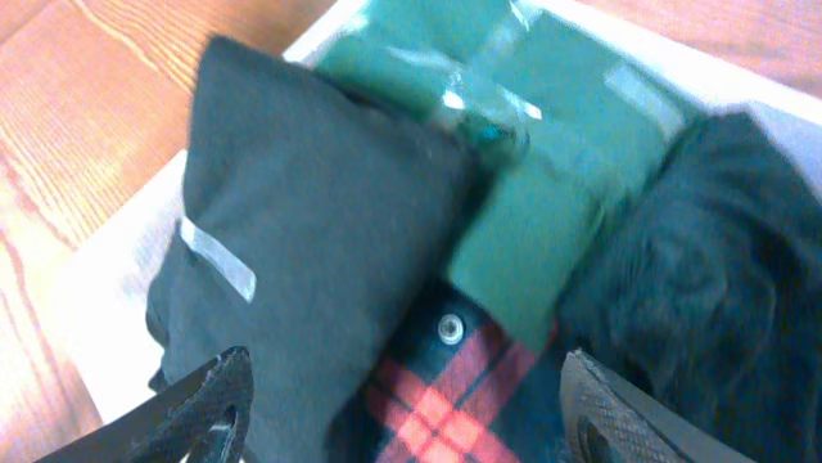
Input: In the camera's picture, would you move the gripper up or down to point at the green garment near [480, 64]?
Output: up
Input: Operator question: how far should I jog the arm left/right and up/down to center on the plaid shirt near [457, 403]?
Output: right by 2.1 centimetres and down by 6.4 centimetres
Input: How far should the hand move laterally to line up with the green garment near [480, 64]?
Output: right by 3.1 centimetres
Input: Forward distance along the gripper's axis, fingertips to the green garment near [480, 64]?
Output: 12.3 centimetres
Input: Compute the distance along the gripper's forward axis from the finger tips to the plaid shirt near [457, 403].
Output: 5.4 centimetres
